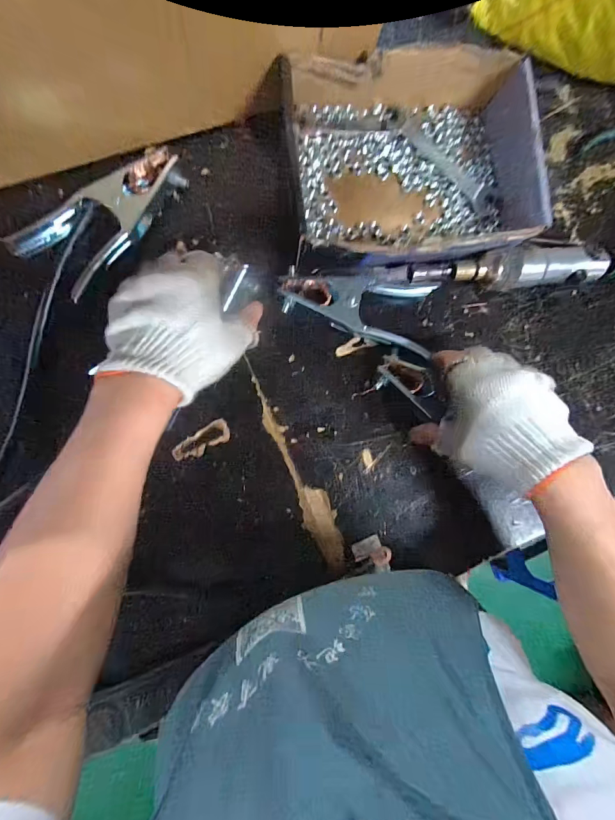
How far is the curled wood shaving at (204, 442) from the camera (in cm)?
35.7
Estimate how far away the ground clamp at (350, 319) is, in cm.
36.7
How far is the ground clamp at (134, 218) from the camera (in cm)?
33.3
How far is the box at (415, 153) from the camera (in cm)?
36.4
